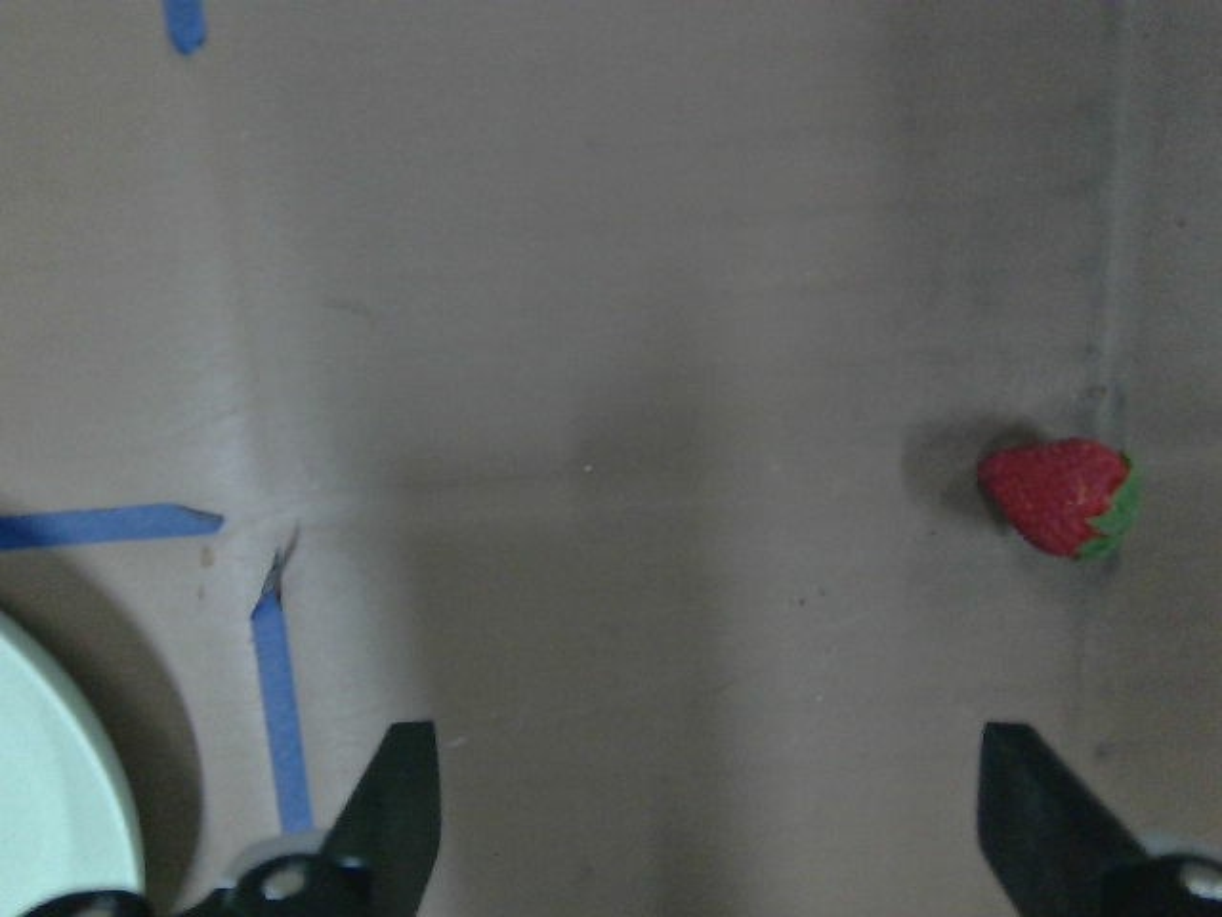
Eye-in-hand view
Q: How much jaw opening does the strawberry require?
(A) 7 cm
(B) 13 cm
(C) 4 cm
(D) 2 cm
A: C
Q: At what distance from the camera does the strawberry appear?
(A) 38 cm
(B) 25 cm
A: B
